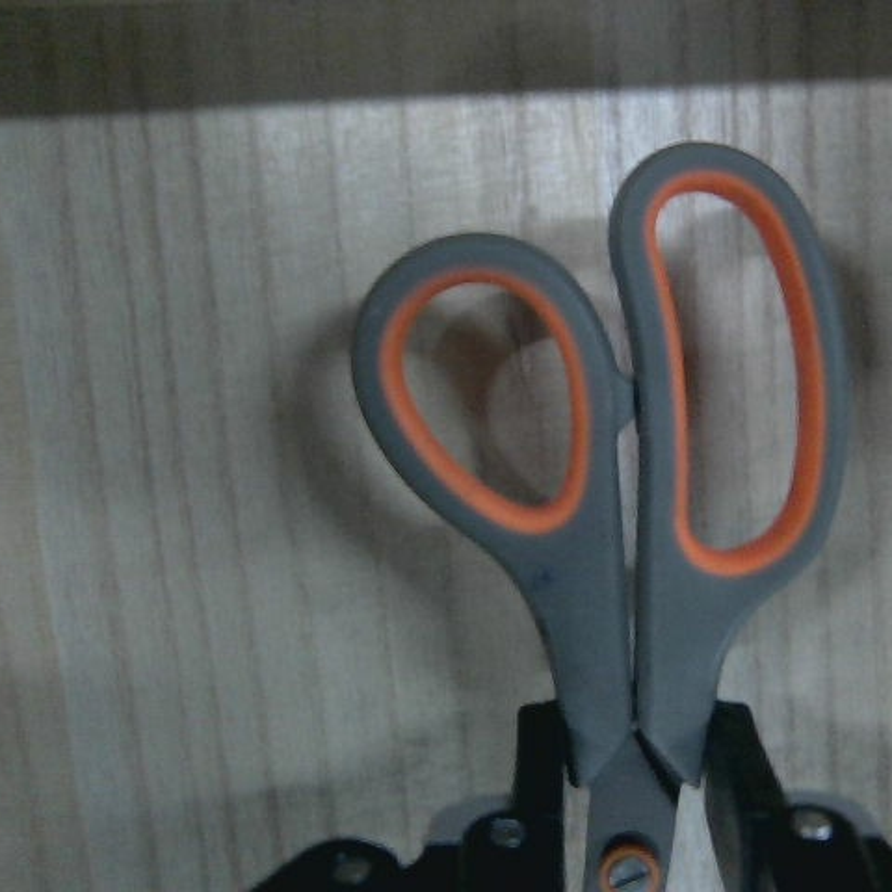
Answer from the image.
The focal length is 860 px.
Before grasping the scissors located at [593, 616], what lateral and vertical alignment move is needed?
left 0.8 cm, then up 3.3 cm
